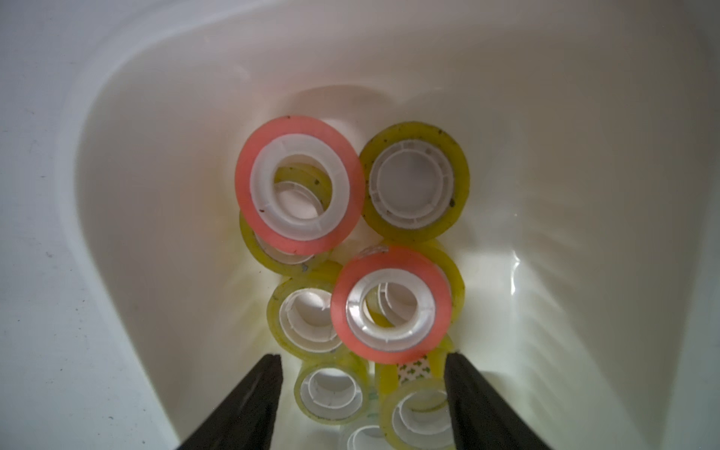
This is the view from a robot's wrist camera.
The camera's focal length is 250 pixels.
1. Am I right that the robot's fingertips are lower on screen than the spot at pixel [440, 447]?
no
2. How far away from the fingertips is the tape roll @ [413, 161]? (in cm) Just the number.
8.1
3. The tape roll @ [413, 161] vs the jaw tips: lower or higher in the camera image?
higher
